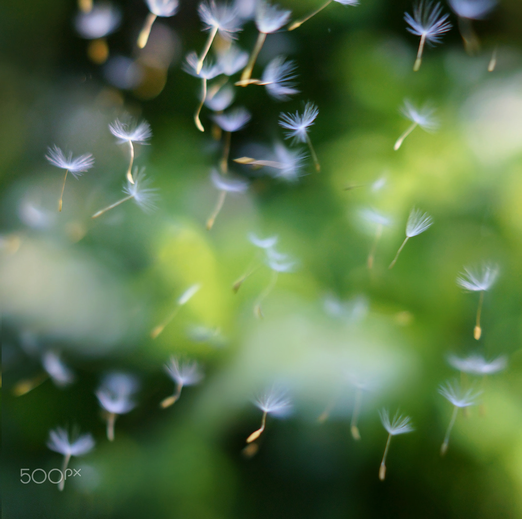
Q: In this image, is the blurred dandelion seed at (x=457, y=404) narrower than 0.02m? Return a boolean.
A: True
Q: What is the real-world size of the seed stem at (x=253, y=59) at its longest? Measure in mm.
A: 10mm or so.
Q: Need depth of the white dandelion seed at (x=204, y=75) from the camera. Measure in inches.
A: The white dandelion seed at (x=204, y=75) sits about 4in away.
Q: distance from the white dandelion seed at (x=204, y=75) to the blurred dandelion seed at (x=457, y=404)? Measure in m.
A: Close to 0.08m.
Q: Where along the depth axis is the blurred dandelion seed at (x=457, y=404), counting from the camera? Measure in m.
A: Close to 0.09m.
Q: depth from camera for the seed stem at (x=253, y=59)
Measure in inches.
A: It's about 4in away.
